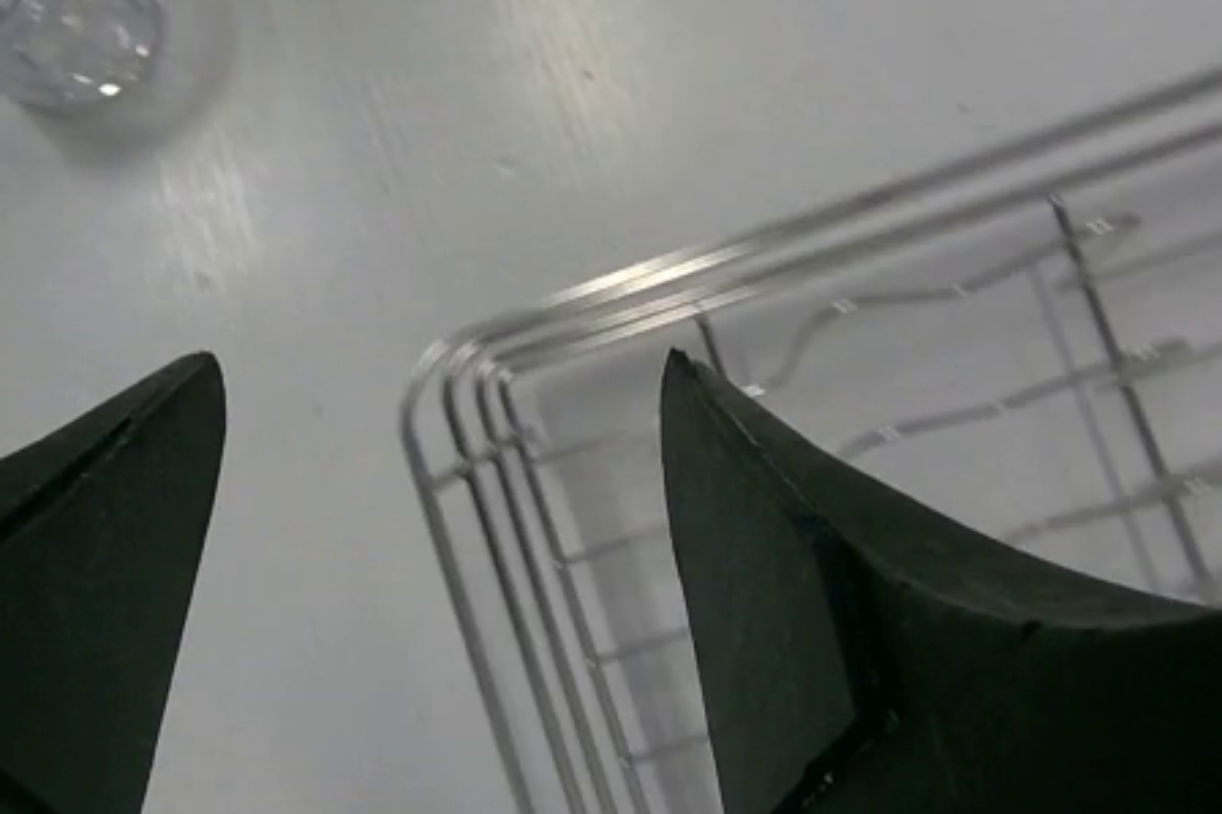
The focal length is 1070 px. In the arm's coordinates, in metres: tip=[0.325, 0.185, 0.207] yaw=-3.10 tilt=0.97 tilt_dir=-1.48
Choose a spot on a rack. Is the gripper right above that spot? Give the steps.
Rack: pixel (1057, 330)
Spot straight below the gripper: (510, 366)
Offset right in the image ~ 0.170 m
Offset up in the image ~ 0.011 m
Image right, in the arm's axes = (cos(yaw), sin(yaw)) = (cos(-3.10), sin(-3.10)) = (-0.999, -0.042)
Image up, in the arm's axes = (-sin(yaw), cos(yaw)) = (0.042, -0.999)
Move = offset right * image right + offset up * image up = 0.170 * (-0.999, -0.042) + 0.011 * (0.042, -0.999) = (-0.169, -0.018) m
Goal = tip + move = (0.325, 0.185) + (-0.169, -0.018) = (0.156, 0.167) m
Length of the move = sqrt((-0.169)**2 + (-0.018)**2) = 0.170 m
Lined up (within 0.02 m)? 0.170 >= 0.02, so no
